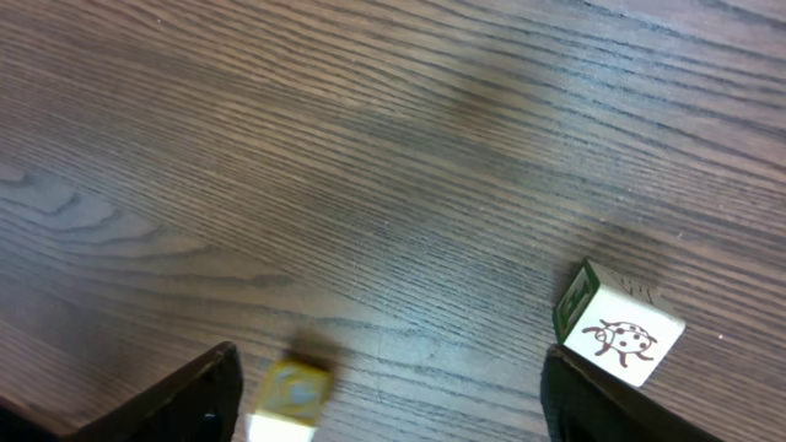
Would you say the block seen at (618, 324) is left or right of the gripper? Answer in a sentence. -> I'd say right.
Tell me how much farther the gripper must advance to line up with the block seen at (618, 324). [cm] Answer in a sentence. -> That'd be 3.8 centimeters.
